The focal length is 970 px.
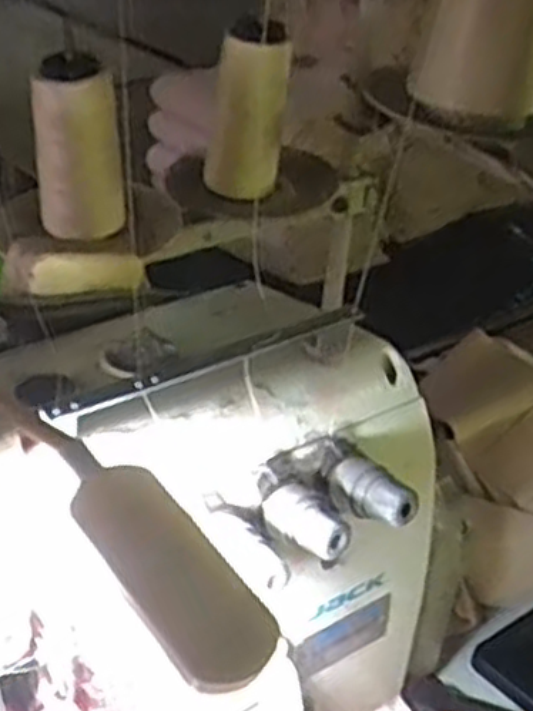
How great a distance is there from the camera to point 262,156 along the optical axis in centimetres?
68.1

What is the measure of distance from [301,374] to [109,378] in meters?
0.08

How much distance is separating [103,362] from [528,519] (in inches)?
11.90

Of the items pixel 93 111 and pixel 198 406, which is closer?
pixel 198 406

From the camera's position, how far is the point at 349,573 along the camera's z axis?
425 mm

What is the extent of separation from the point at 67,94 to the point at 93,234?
86mm

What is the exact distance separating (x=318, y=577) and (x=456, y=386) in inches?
10.92

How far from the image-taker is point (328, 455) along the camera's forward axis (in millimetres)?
388

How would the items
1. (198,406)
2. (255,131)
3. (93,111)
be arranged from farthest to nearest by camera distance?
(255,131), (93,111), (198,406)

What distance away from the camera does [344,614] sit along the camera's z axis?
0.43 m

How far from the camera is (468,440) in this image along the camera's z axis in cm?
58.3

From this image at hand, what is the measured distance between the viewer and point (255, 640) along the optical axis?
0.27 meters

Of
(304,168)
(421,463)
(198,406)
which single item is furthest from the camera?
(304,168)

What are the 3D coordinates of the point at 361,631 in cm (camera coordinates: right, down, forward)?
(4.5, 13.1, 45.3)

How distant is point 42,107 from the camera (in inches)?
23.28

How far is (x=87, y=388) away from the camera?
14.84 inches

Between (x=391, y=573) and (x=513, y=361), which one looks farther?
(x=513, y=361)

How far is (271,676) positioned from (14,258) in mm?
215

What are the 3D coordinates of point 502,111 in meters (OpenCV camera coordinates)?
(0.140, -0.144, 0.619)

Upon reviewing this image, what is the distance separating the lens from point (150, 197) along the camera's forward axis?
66.5 cm

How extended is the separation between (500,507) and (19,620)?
1.102 feet

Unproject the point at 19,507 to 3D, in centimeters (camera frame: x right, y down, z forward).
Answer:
(-8.1, 5.0, 30.9)

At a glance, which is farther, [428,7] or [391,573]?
[428,7]
